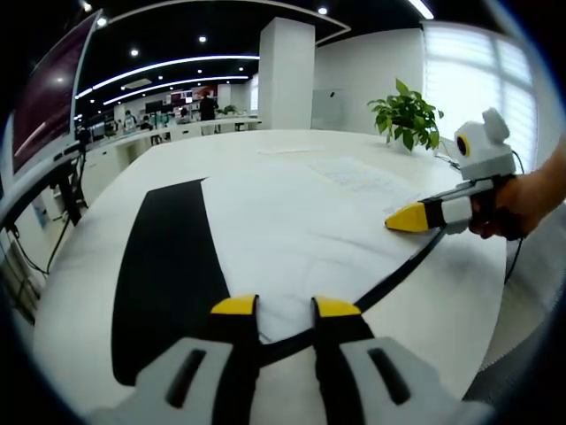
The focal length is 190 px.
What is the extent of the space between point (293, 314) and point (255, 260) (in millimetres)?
60

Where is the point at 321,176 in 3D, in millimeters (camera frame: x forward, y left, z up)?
(314, -64, 61)

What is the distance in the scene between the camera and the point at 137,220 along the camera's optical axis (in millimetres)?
199

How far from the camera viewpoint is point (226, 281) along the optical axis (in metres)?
0.134

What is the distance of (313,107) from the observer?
3.382m

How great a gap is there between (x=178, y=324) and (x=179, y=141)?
0.946 meters

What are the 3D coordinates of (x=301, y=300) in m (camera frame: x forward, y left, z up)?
(0.120, -0.012, -0.062)

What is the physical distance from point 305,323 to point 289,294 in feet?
0.086

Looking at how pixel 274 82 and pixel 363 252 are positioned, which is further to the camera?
pixel 274 82

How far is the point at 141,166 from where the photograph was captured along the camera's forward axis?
44.6 centimetres

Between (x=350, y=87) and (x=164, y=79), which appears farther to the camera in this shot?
(x=164, y=79)

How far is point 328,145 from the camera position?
2.129 feet

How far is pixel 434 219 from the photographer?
0.138 metres

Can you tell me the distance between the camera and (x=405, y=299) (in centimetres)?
11.6

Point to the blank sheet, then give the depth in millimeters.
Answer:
(292, 230), 189 millimeters

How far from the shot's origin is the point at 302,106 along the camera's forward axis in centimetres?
266.6

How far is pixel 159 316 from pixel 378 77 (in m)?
3.306

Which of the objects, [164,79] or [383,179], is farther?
[164,79]

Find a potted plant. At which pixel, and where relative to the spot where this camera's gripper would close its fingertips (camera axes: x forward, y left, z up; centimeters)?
(407, 116), offset (51.7, -55.9, 49.6)
